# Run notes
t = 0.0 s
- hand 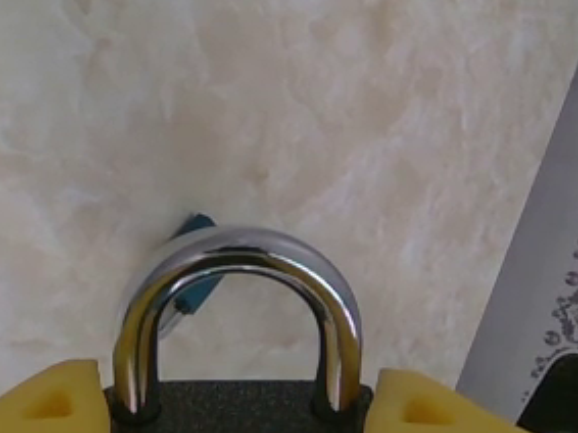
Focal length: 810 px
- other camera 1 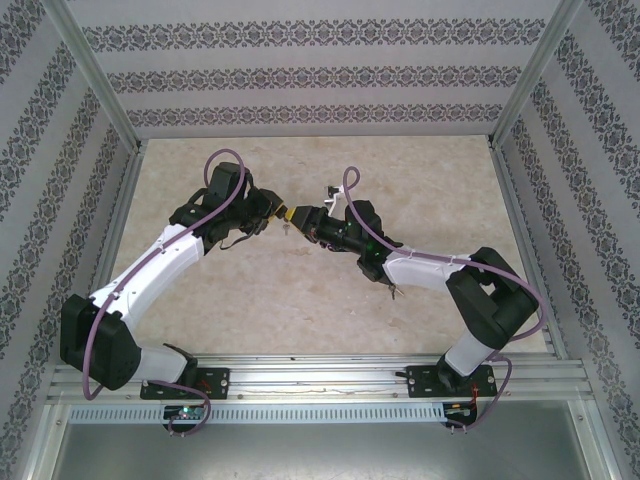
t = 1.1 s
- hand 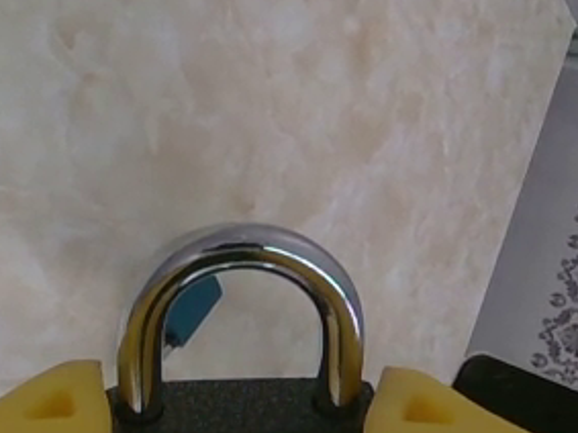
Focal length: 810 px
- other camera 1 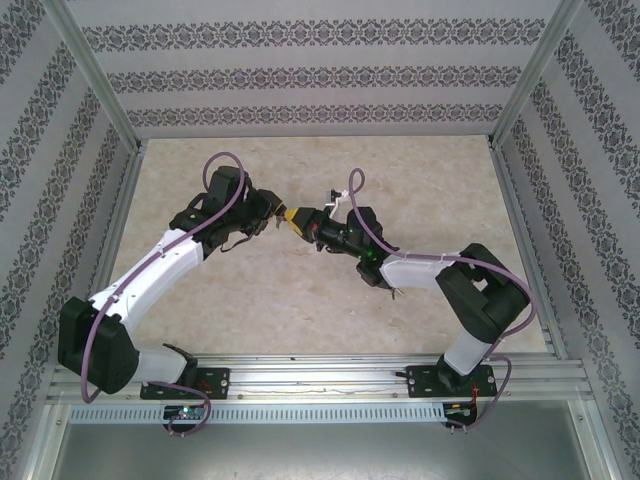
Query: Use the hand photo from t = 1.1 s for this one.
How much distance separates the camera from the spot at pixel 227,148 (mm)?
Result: 409mm.
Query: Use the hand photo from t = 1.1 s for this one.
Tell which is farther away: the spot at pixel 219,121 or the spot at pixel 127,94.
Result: The spot at pixel 219,121.
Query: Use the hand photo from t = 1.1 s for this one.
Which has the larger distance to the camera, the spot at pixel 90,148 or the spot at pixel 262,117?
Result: The spot at pixel 262,117.
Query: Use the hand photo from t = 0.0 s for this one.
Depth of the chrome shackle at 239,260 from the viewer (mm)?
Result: 82mm.
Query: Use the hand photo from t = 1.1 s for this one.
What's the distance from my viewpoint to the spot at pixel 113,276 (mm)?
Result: 364mm.
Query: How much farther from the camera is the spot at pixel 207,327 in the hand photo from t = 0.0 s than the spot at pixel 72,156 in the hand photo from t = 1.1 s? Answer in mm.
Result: 103mm.
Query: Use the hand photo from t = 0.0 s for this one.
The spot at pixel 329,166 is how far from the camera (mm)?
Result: 482mm.
